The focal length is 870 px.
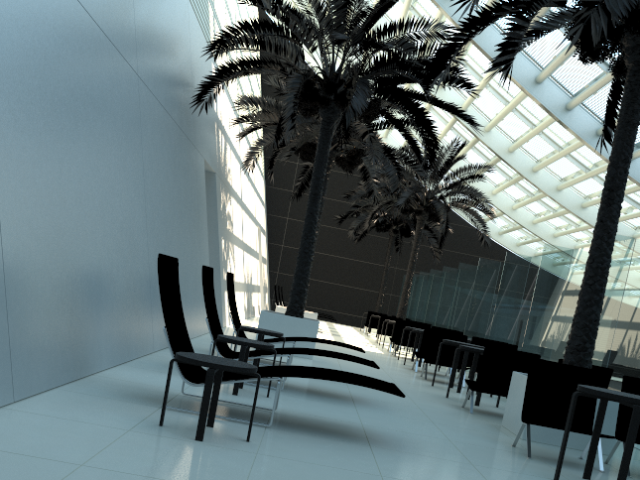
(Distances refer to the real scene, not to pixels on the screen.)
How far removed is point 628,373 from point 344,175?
2971 centimetres

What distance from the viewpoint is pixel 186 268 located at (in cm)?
1383

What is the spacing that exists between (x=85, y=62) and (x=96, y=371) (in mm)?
2793

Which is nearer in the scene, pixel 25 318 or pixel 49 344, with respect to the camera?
pixel 25 318

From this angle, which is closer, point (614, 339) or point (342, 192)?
point (614, 339)

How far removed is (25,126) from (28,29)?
2.48 ft

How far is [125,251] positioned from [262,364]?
3.01 metres

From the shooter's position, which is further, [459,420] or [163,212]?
[163,212]

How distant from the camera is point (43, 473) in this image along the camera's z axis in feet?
13.2

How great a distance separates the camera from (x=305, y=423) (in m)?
7.09

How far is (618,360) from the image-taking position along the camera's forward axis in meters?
11.3

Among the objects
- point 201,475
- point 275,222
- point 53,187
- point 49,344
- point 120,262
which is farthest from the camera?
point 275,222

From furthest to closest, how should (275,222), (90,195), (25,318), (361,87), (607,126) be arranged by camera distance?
1. (275,222)
2. (361,87)
3. (607,126)
4. (90,195)
5. (25,318)

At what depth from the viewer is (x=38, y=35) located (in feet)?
22.8

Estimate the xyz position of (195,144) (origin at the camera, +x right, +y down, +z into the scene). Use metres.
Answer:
(-2.18, -1.64, 15.99)

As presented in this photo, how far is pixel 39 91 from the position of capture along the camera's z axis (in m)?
6.84

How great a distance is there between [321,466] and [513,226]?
32188 mm

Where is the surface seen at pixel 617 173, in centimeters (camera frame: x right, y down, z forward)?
(320, -71, 946)

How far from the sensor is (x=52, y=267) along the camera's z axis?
6765 mm

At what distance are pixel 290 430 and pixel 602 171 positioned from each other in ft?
60.8

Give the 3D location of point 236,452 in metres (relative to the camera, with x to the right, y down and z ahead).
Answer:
(-0.53, 1.33, 5.34)

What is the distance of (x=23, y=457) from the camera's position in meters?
4.25

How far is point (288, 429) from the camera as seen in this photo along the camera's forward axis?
6.62 metres
